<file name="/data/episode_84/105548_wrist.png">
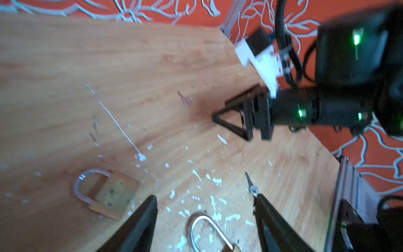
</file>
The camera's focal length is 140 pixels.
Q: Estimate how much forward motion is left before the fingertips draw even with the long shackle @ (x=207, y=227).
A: 7.0 cm
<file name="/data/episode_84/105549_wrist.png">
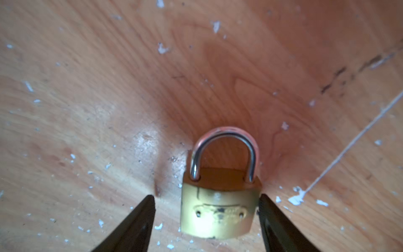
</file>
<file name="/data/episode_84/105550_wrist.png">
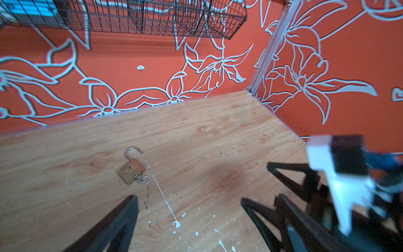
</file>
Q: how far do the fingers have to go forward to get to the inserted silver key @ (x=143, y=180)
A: 18.8 cm
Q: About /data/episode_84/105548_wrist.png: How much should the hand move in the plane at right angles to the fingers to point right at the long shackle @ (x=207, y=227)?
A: 0.6 cm right, 15.6 cm down
